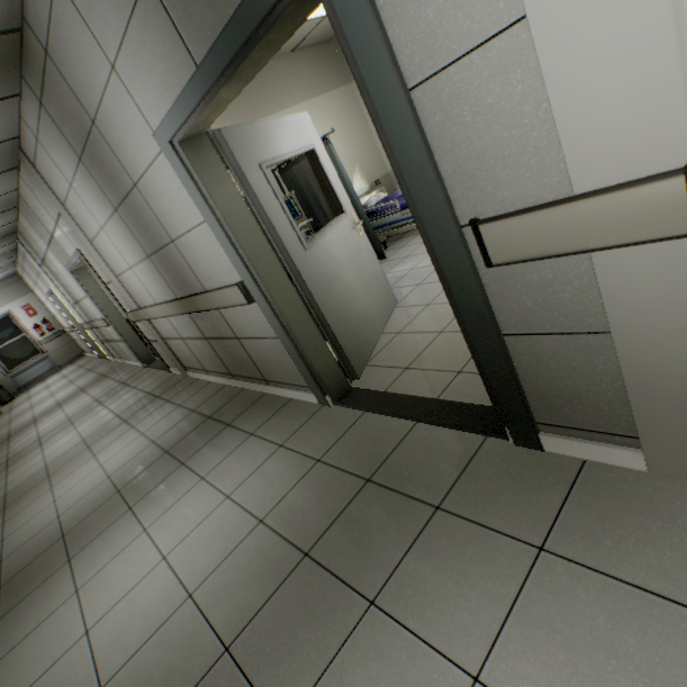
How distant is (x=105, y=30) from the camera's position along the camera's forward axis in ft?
7.78

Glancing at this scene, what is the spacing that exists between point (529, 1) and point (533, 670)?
1.86 m

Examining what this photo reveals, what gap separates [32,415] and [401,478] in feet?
33.8

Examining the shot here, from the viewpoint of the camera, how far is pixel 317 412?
332cm

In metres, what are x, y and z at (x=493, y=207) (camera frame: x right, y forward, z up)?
(0.52, 1.42, 0.47)

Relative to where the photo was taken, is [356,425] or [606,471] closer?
[606,471]

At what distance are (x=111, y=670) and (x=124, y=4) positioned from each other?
129 inches

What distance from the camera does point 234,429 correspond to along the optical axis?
149 inches

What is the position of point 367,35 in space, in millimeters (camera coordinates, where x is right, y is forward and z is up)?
(78, 1341, 984)

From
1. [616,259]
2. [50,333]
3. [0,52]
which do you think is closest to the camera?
[616,259]

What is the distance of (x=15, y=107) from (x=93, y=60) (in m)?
2.05

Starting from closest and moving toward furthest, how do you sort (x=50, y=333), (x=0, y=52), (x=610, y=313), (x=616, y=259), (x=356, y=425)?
(x=616, y=259) < (x=610, y=313) < (x=356, y=425) < (x=0, y=52) < (x=50, y=333)

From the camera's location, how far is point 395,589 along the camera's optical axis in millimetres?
1709

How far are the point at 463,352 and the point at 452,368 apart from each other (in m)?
0.19

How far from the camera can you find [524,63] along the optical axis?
112 cm

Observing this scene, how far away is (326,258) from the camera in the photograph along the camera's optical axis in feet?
11.3

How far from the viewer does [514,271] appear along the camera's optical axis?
1.51 metres

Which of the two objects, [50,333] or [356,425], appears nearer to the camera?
[356,425]

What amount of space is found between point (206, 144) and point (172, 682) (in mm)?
2839

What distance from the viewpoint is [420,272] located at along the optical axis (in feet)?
16.8

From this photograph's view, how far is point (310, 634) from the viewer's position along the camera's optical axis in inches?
68.0

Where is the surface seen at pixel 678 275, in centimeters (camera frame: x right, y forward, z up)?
(94, 114, 19)

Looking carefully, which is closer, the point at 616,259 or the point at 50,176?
the point at 616,259
